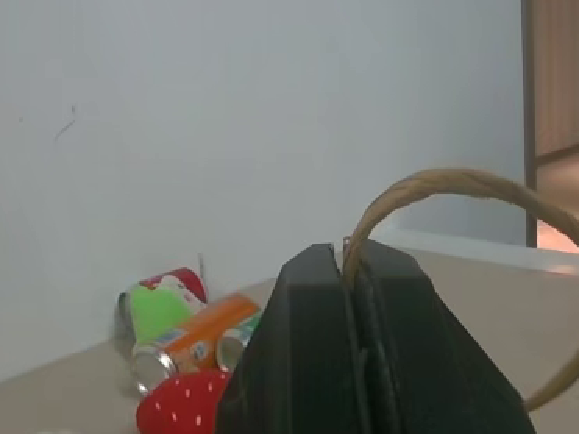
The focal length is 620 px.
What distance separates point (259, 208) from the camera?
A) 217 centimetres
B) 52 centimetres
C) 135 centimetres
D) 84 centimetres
D

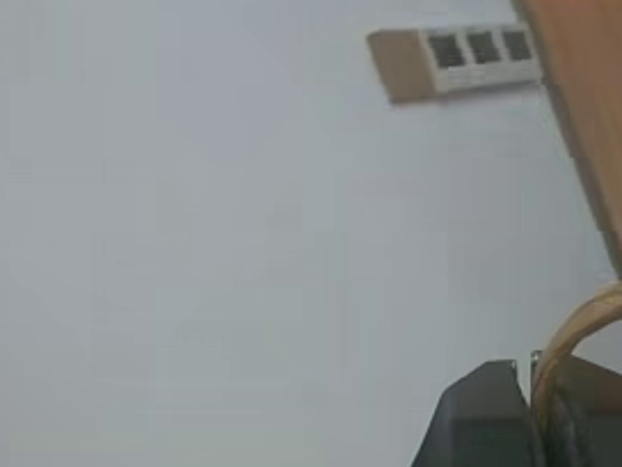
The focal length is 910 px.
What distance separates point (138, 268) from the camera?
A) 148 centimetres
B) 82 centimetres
B

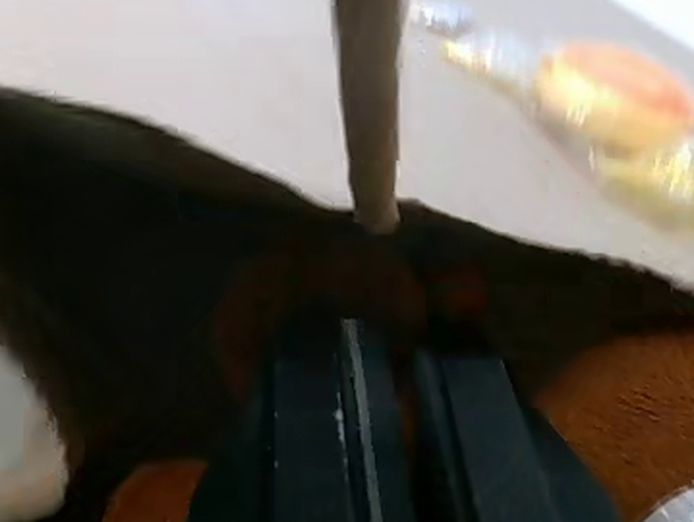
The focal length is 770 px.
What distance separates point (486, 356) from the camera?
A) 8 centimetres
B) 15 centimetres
A

